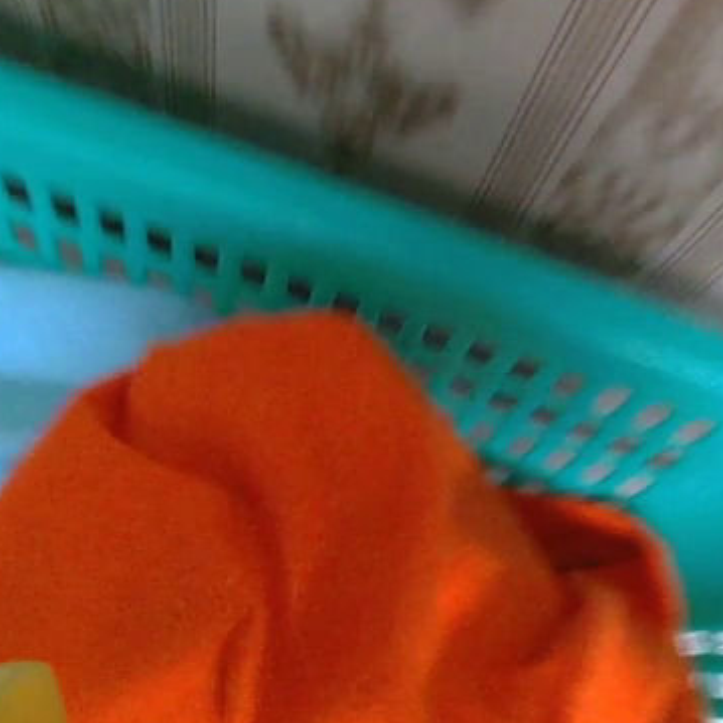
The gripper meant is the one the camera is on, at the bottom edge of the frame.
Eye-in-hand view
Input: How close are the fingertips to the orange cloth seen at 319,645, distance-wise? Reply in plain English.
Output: Straight-line range from the fingertips to the orange cloth seen at 319,645: 3.3 cm.
